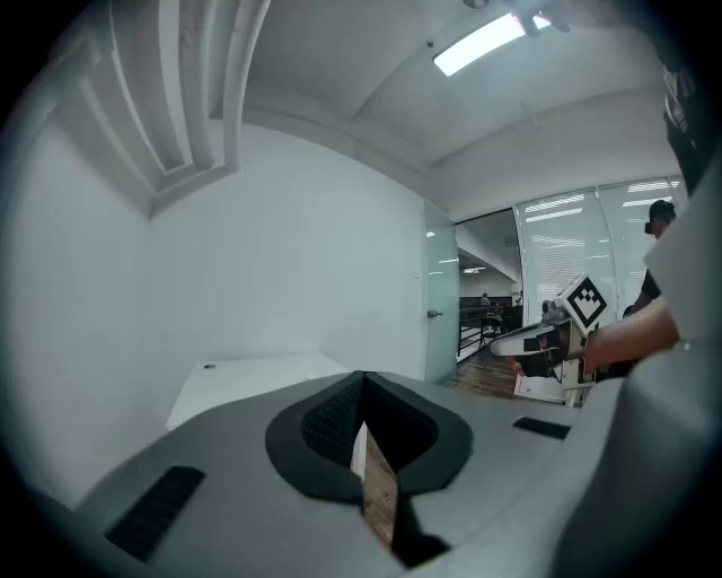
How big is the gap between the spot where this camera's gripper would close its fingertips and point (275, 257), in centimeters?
115.0

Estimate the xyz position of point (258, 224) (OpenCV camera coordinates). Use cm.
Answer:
(-69.2, -43.0, 99.7)

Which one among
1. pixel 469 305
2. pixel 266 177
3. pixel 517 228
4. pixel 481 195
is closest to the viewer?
pixel 266 177

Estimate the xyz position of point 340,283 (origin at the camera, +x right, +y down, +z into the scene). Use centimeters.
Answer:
(-17.6, -3.5, 132.7)

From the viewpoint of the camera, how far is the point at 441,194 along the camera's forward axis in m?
2.358

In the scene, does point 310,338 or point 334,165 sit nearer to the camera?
point 310,338

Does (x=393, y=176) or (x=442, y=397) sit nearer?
(x=442, y=397)

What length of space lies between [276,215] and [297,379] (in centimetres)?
105.0

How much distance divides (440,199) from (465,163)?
68.0 cm

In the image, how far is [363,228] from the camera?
4.827ft

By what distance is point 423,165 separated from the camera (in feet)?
7.514

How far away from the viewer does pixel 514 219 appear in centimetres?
164.7

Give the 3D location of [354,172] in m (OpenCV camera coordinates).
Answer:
(-0.074, -1.114, 1.445)

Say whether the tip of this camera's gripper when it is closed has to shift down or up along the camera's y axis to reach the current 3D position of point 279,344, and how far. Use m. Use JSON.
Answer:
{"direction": "down", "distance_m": 0.329}

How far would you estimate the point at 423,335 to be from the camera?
1885 millimetres

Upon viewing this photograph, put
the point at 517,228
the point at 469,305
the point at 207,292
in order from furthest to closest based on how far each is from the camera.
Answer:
the point at 469,305
the point at 517,228
the point at 207,292

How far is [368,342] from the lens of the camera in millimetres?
1456

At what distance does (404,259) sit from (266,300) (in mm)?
1347

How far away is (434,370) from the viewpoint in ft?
6.224

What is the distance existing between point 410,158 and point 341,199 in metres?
1.641

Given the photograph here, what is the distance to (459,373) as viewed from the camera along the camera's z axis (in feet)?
7.314

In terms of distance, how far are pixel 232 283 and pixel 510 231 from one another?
326.0 centimetres

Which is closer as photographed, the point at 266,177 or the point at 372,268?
the point at 266,177

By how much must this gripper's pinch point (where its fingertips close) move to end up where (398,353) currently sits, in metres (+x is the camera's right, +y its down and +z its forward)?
(0.362, 0.617, 1.544)

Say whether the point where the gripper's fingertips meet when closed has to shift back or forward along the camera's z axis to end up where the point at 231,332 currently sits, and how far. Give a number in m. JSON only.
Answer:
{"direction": "forward", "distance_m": 0.779}

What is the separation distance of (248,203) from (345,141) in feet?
4.401

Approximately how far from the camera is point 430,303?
1.889 meters
